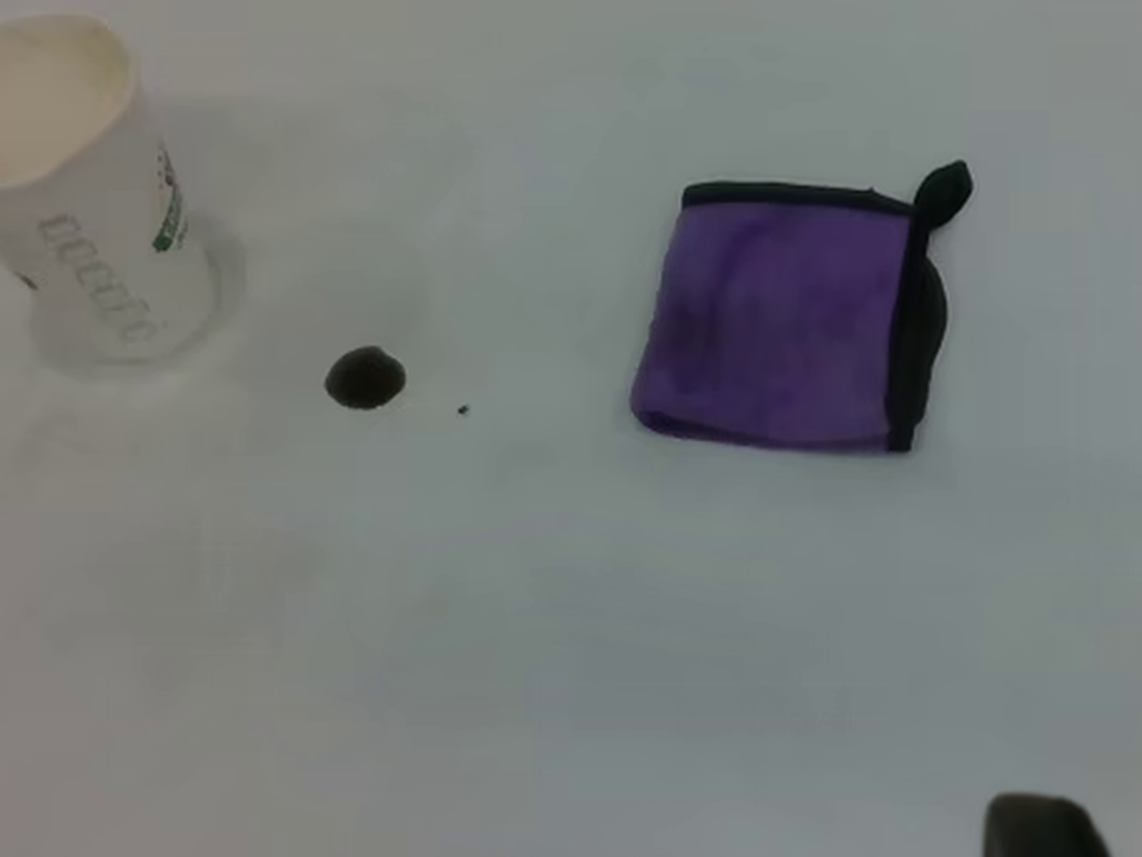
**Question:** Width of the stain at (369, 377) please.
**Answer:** 2.8 centimeters

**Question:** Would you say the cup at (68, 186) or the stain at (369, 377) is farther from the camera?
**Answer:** The stain

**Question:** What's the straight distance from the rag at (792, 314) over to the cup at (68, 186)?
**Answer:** 26.3 centimeters

